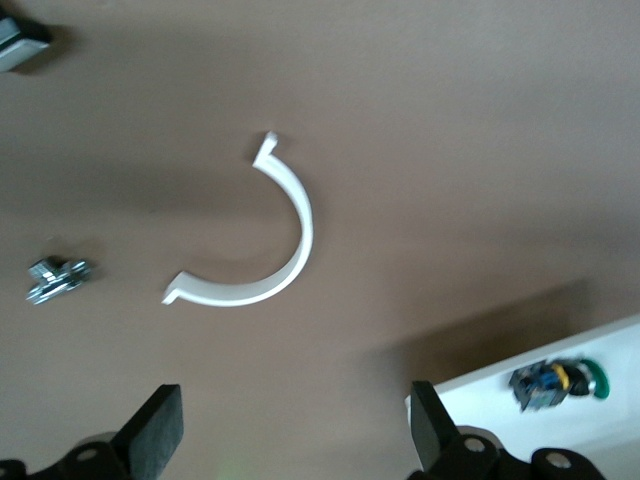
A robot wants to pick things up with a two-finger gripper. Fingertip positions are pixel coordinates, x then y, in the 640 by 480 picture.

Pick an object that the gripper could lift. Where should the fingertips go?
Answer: [[276, 258], [305, 274]]

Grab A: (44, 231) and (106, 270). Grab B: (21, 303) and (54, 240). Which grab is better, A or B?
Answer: B

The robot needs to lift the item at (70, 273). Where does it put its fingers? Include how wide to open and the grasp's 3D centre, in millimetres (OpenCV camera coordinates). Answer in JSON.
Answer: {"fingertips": [[23, 257], [83, 294]], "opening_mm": 61, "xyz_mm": [-259, 31, 370]}

